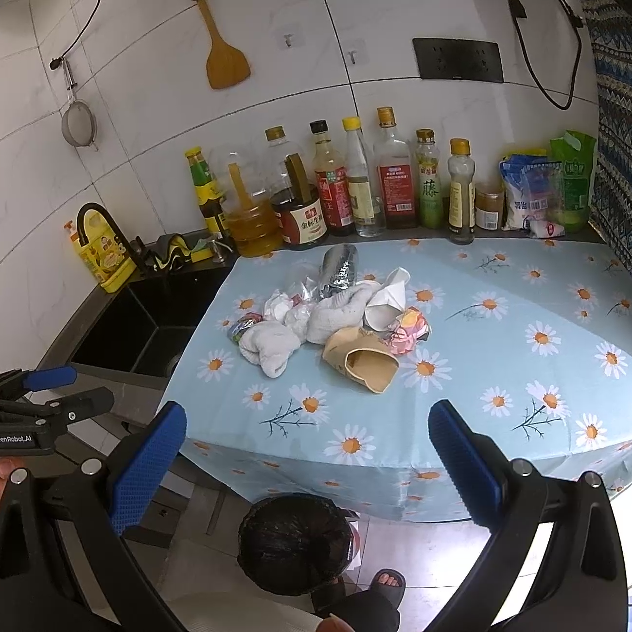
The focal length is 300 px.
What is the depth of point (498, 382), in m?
0.301
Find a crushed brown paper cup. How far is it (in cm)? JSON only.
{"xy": [364, 361], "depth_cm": 34.4}
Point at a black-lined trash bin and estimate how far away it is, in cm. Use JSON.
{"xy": [296, 540], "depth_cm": 60.5}
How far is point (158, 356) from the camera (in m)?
0.800
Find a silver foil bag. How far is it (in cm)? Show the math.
Location: (340, 268)
Edges: (320, 269), (356, 272)
Size in pixels = √((356 − 320)² + (272 − 269)²) = 36 px
Actual size ≈ 5.7 cm
Distance from the camera = focal length × actual size / size in pixels = 300 × 5.7 / 36 = 47.5 cm
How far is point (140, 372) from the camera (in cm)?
76.9
